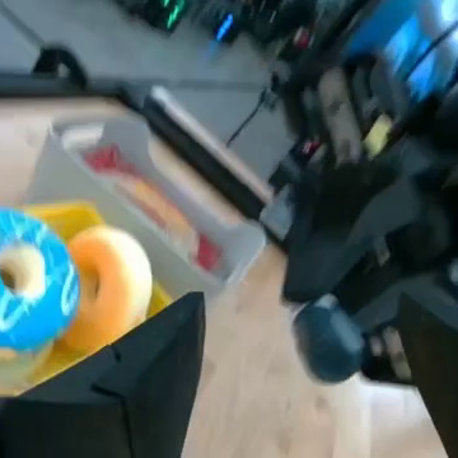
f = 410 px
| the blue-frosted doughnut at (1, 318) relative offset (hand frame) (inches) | left 5; down 2; forward 3 |
